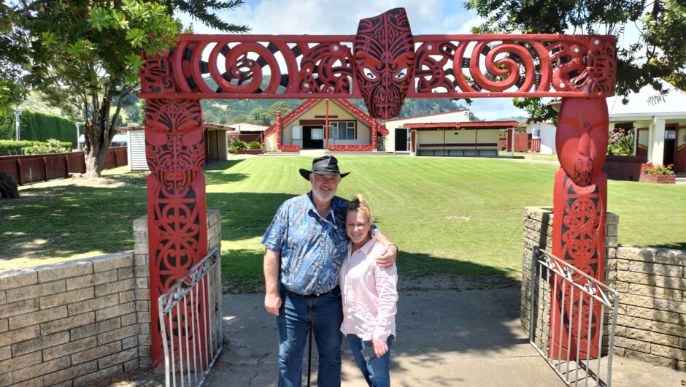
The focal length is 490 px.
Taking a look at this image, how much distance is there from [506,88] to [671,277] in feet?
7.38

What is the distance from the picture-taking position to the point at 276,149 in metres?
40.6

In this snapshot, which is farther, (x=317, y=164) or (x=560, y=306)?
(x=560, y=306)

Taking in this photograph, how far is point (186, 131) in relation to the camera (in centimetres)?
415

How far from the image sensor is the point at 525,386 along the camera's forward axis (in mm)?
4043

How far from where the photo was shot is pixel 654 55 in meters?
6.19

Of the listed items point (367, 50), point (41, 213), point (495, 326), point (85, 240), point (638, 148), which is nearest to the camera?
point (367, 50)

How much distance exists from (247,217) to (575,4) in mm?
8548

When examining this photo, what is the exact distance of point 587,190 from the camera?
441 centimetres

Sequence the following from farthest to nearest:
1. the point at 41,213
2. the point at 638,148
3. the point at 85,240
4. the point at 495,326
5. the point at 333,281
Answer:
the point at 638,148, the point at 41,213, the point at 85,240, the point at 495,326, the point at 333,281

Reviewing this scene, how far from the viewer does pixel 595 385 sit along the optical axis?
4.08m

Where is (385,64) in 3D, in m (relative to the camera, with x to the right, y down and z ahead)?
(0.37, -1.11, 4.22)

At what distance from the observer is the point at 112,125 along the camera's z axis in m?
21.2

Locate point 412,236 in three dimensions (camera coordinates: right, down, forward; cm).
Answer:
(144, 88, 1012)

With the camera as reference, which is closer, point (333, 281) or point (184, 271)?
point (333, 281)

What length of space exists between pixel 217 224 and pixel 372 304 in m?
2.25

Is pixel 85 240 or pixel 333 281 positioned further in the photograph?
pixel 85 240

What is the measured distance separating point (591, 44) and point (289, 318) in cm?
353

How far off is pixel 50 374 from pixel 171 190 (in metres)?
1.69

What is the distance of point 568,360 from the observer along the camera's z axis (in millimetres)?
4289

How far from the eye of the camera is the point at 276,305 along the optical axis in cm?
328

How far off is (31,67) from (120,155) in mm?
29025

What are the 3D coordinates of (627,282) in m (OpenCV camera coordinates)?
(2.68, 0.84, 4.59)
